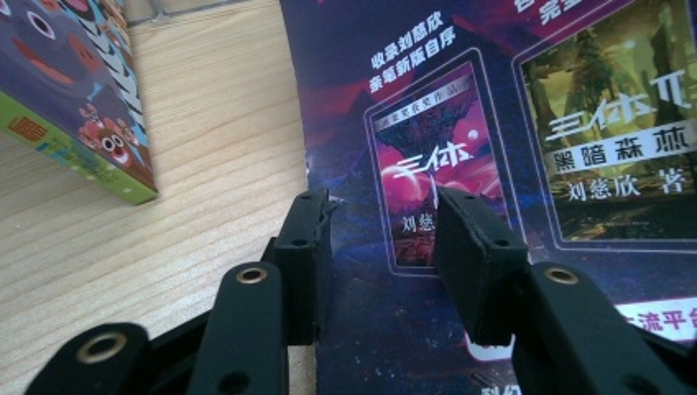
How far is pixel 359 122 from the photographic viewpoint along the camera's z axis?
0.406 ft

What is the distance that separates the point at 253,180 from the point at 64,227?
6.7 cm

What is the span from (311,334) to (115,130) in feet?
0.34

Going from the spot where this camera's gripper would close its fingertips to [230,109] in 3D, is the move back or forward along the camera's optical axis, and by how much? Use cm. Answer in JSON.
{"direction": "forward", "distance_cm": 5.1}

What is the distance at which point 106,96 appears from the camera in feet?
0.43

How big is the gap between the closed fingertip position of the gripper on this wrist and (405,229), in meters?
0.01

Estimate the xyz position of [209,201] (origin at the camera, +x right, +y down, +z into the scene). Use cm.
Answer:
(-5.2, 0.1, 13.3)

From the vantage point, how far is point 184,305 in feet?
0.36

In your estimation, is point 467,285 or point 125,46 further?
point 125,46

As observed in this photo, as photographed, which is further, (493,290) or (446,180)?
(446,180)

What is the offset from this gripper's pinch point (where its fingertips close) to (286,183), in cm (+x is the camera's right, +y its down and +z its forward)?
(-3.5, -1.2, 2.7)

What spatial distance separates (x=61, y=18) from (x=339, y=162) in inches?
4.52

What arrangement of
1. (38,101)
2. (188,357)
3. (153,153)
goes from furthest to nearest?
(153,153), (38,101), (188,357)

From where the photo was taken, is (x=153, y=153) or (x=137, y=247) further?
(x=153, y=153)

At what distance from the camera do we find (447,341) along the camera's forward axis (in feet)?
0.28

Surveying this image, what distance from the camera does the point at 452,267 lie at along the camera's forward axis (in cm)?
8.5

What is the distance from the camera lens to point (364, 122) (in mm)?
122

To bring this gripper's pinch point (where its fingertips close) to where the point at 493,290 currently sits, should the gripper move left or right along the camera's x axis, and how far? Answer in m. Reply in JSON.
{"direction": "right", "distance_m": 0.018}

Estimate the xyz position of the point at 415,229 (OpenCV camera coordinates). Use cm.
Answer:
(1.9, 0.9, 10.1)

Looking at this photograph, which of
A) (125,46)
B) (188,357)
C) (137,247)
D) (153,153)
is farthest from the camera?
(125,46)

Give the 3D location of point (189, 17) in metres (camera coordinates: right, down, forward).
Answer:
(-0.094, -0.108, 0.211)

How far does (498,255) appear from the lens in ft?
0.23

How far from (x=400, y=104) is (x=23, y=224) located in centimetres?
13.8

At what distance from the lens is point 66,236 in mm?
123

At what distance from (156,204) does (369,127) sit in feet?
0.27

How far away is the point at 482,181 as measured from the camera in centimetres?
9.3
